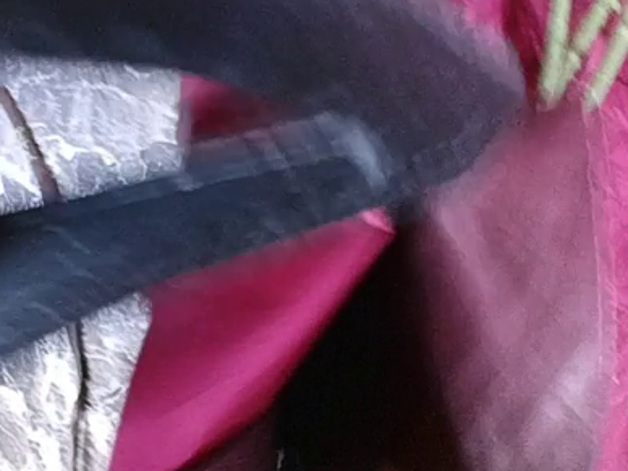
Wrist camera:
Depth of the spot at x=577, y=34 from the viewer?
12.7 centimeters
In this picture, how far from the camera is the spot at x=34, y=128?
25.6 centimeters
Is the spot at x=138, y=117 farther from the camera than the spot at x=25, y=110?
No
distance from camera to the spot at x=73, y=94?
23.9 centimeters
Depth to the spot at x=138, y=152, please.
21.0 centimeters
